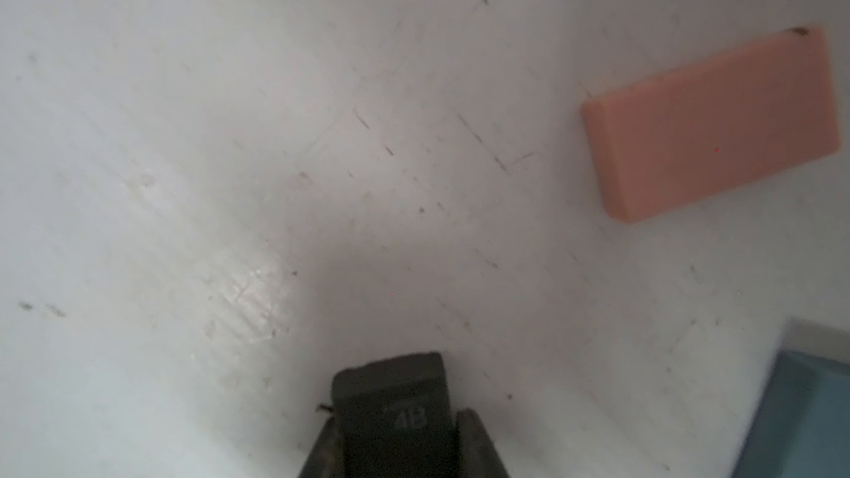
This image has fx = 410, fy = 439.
Gust hitting the blue eraser near (832,411) on its outward-facing side: would it move left or right in the photo?
a) right
b) left
Answer: b
Would the salmon eraser near (735,117) appear on the right or left if this photo were shown unmirrored?
a) left
b) right
Answer: b
